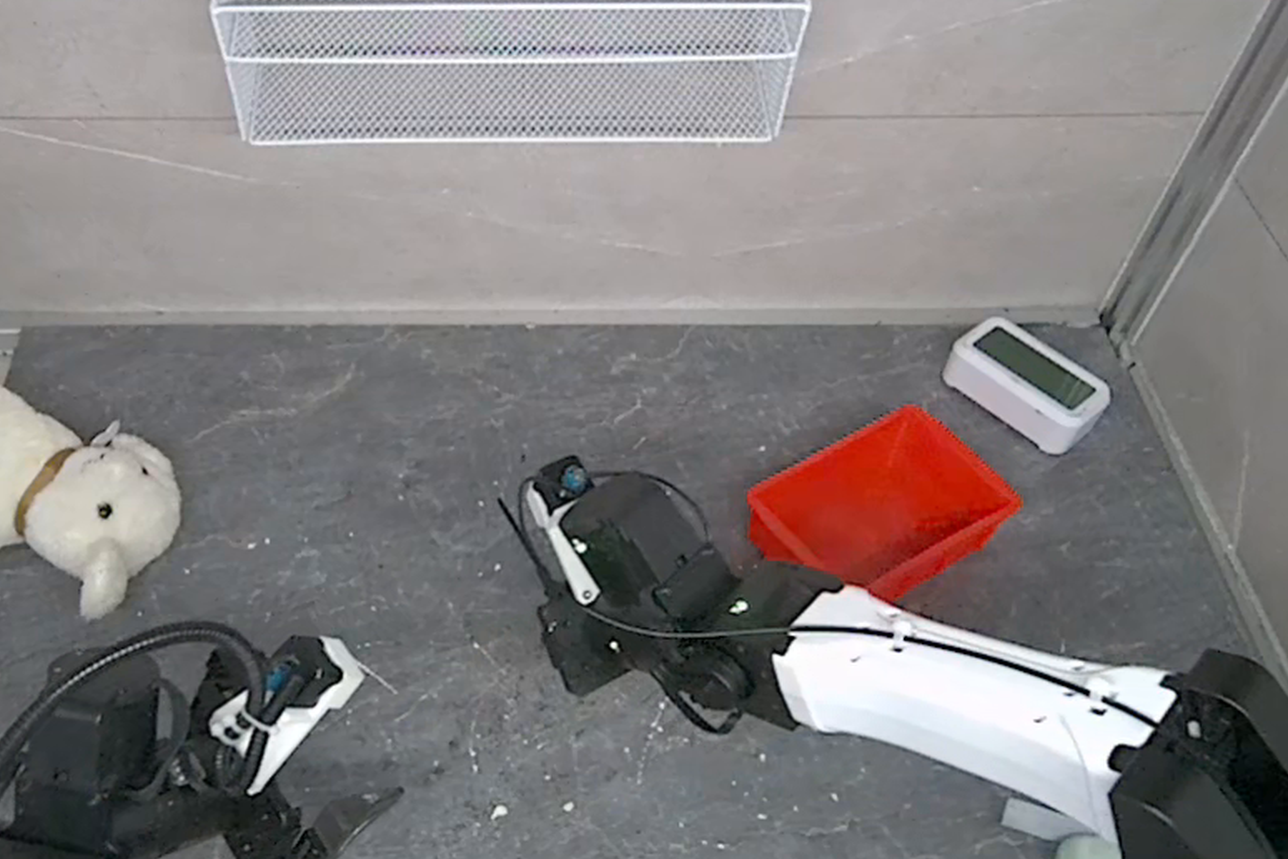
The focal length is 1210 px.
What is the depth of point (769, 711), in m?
0.640
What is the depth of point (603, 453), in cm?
112.9
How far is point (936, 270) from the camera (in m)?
1.241
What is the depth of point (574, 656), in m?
0.798
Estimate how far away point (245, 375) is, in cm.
119.3
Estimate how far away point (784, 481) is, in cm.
103.1
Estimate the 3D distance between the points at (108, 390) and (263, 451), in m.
0.176
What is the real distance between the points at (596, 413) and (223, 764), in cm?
58.3
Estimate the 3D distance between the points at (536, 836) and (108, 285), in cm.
71.1
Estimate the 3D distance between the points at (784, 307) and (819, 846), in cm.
57.9
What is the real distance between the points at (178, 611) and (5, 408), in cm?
22.6
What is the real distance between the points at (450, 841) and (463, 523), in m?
0.292
